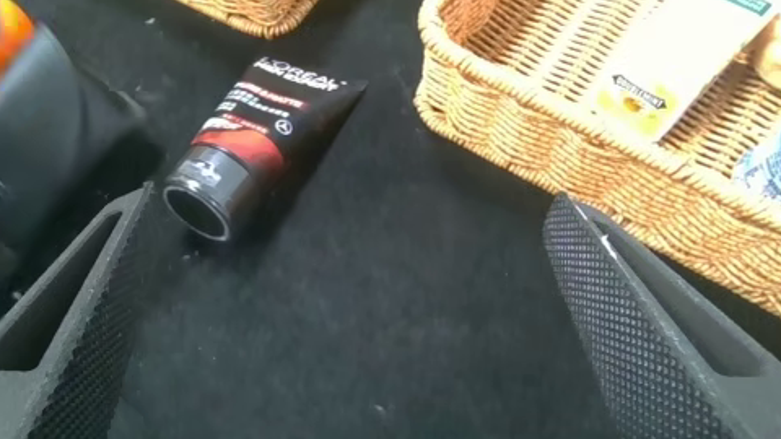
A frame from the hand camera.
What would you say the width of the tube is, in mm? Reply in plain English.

The tube is approximately 53 mm in width.

